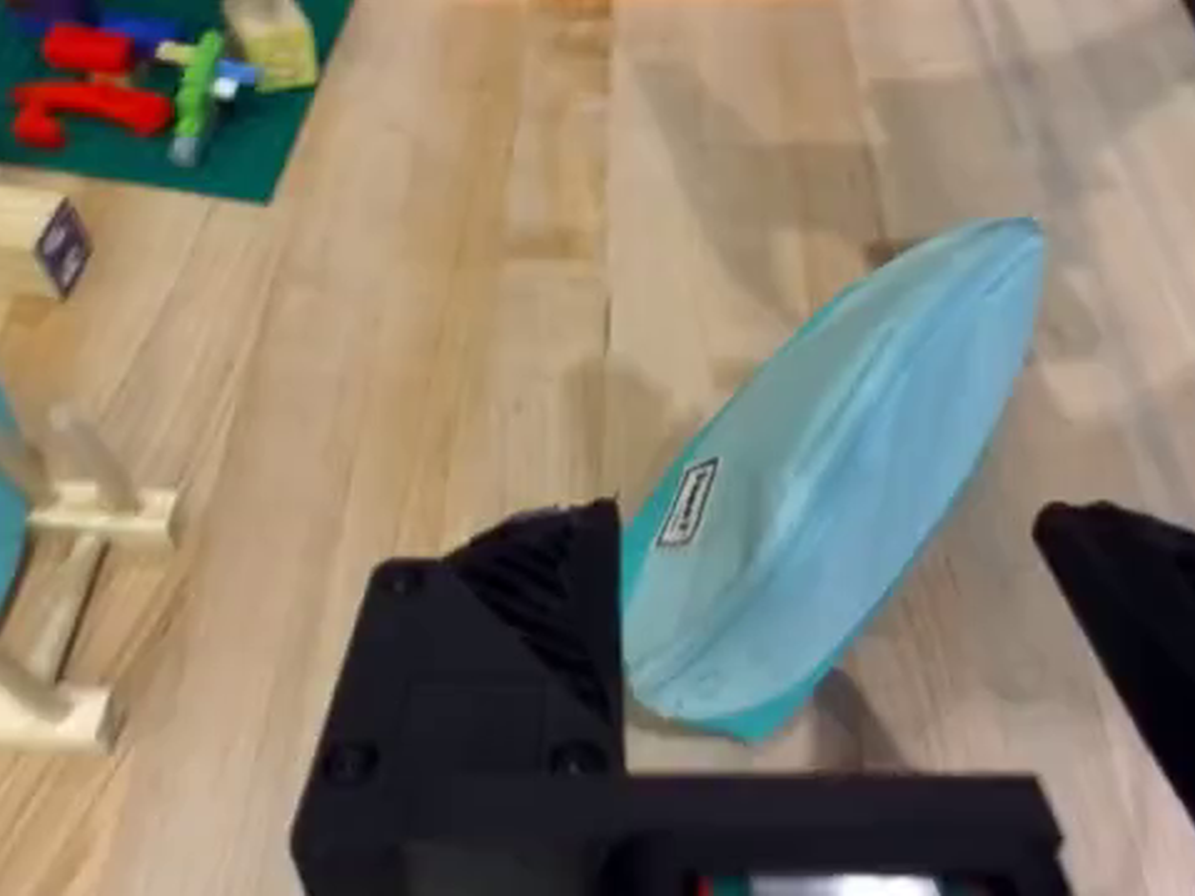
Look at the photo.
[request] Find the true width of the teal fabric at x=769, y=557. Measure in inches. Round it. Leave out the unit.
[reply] 3
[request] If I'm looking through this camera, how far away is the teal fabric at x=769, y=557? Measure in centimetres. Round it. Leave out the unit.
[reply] 23
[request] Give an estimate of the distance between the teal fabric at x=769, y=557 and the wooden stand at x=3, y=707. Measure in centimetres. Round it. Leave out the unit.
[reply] 22
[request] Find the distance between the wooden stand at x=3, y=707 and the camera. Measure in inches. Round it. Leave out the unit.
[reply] 10
